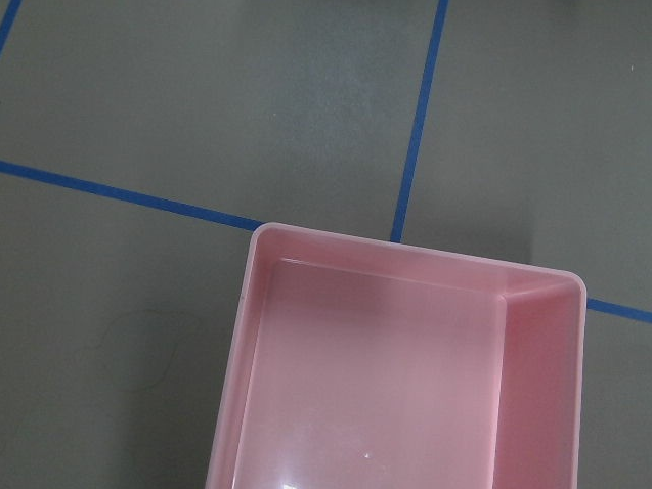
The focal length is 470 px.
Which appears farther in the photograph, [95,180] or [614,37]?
[614,37]

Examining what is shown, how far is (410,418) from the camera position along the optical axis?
0.416 metres

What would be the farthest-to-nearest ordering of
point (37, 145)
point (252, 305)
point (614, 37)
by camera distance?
1. point (614, 37)
2. point (37, 145)
3. point (252, 305)

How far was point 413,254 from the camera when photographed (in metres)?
0.347

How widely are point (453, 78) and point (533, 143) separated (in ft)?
0.339

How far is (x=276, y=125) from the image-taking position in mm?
451

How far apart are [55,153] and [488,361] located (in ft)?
1.430

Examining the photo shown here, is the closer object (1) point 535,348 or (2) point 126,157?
(1) point 535,348

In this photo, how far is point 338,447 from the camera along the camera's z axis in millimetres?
406

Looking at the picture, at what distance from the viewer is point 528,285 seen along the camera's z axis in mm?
390

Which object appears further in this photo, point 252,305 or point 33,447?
point 33,447

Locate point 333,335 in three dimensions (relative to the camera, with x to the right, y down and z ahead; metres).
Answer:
(0.006, 0.081, 0.422)

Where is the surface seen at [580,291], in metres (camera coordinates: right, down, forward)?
(0.187, 0.034, 0.347)

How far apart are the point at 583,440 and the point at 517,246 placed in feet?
0.609

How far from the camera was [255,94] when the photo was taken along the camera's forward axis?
0.454 metres

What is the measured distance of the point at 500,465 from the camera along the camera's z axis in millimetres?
409

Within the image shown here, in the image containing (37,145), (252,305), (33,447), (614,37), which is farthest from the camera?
(614,37)

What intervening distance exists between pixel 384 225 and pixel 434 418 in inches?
7.03

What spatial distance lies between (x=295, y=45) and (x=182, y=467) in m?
0.399

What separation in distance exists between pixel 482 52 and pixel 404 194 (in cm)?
17.5

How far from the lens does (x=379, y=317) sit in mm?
428

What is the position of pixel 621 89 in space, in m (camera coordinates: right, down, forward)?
(0.309, -0.162, 0.491)

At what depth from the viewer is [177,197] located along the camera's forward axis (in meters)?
0.432
